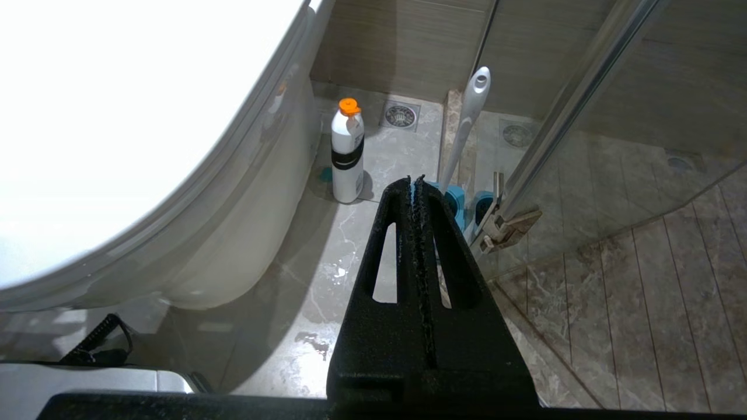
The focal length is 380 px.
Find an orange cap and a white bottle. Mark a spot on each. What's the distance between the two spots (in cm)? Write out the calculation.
Orange cap: pixel (348, 105), depth: about 58.6 cm
White bottle: pixel (348, 136), depth: about 61.3 cm
Difference across the image: about 4.2 cm
Depth difference = 61.3 - 58.6 = 2.7 cm
Total distance = sqrt(difference across the image^2 + depth difference^2) = sqrt(4.2^2 + 2.7^2) = 5.0 cm
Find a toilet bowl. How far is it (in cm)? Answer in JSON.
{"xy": [159, 129], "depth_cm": 34.5}
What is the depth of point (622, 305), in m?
0.677
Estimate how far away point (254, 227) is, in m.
0.618
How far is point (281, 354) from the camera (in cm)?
64.1
